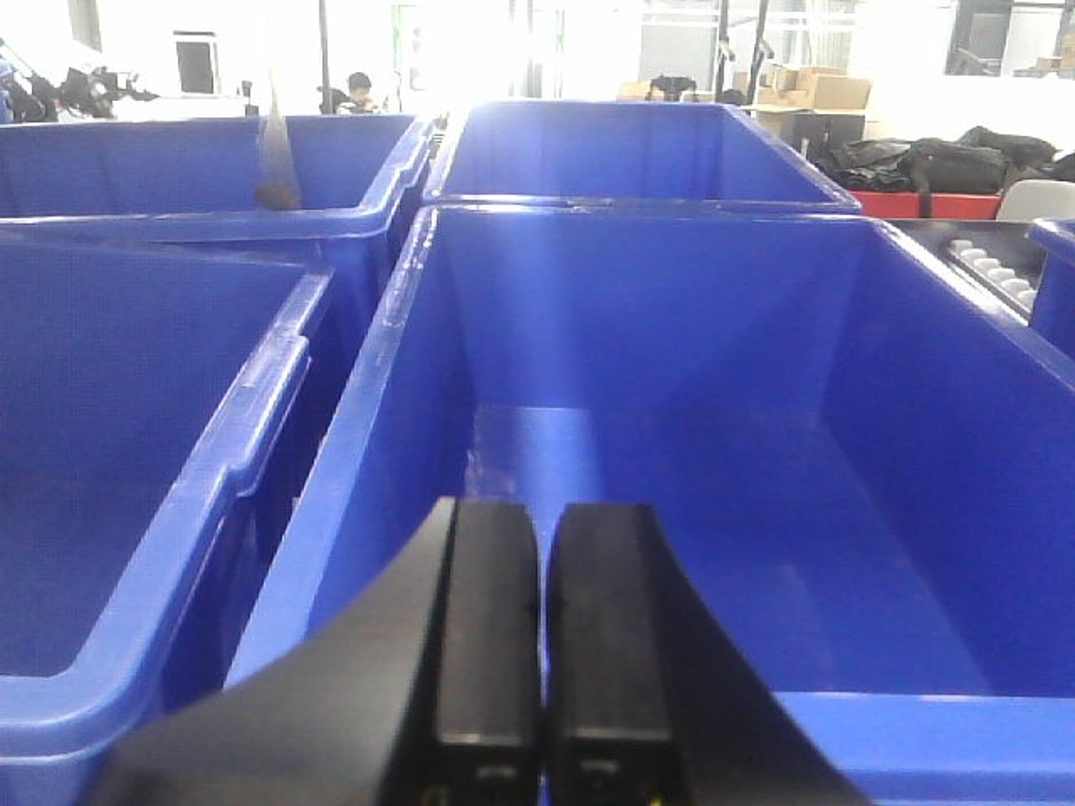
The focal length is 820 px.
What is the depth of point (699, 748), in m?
0.069
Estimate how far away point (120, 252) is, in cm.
51.5
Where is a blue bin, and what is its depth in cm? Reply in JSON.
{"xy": [516, 151], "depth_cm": 103.7}
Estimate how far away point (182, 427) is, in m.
0.561
